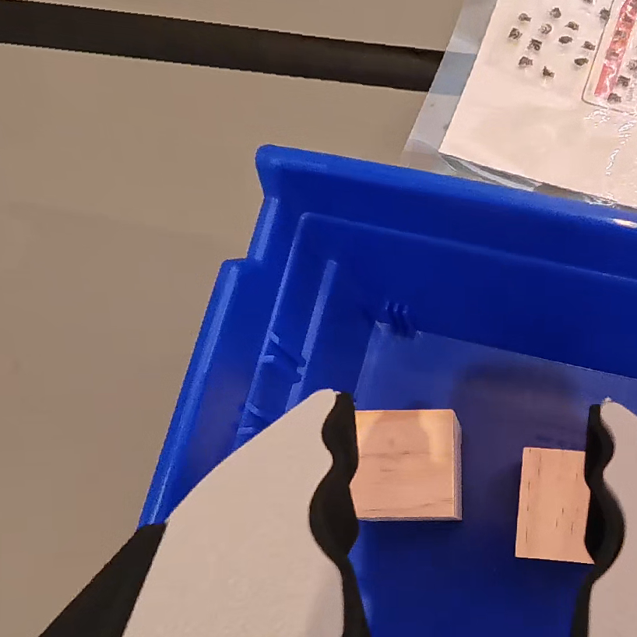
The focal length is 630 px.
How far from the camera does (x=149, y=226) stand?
1.085 ft

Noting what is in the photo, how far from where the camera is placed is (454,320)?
24.7 centimetres

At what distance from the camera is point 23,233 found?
0.348m

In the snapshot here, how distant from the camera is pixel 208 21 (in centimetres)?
36.1

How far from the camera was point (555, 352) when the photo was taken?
239mm
